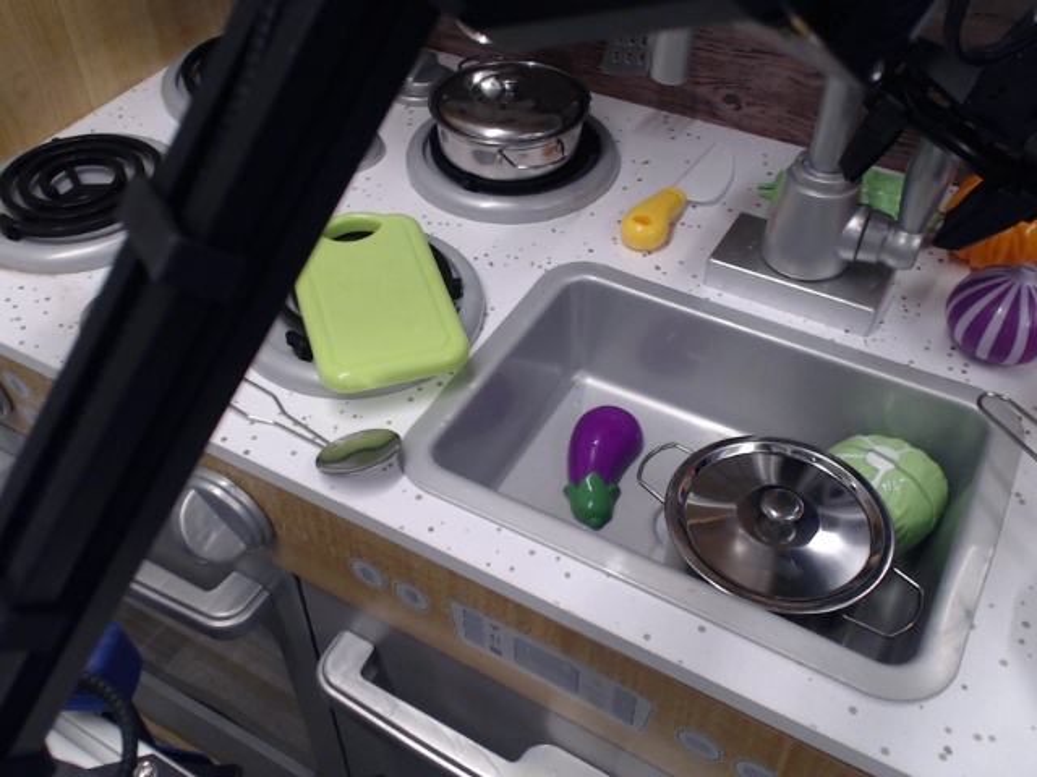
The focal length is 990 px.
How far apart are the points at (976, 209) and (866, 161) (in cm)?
5.4
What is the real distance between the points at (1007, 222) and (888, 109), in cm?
7.3
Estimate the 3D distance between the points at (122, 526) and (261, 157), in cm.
7.0
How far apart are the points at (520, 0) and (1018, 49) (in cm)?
31.5
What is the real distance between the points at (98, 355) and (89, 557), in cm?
3.6
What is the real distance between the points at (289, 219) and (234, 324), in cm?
2.0
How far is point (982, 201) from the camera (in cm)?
44.0
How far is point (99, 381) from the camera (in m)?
0.158
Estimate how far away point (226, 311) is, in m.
0.158
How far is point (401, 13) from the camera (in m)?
0.146
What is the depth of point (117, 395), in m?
0.154
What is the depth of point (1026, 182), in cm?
41.7
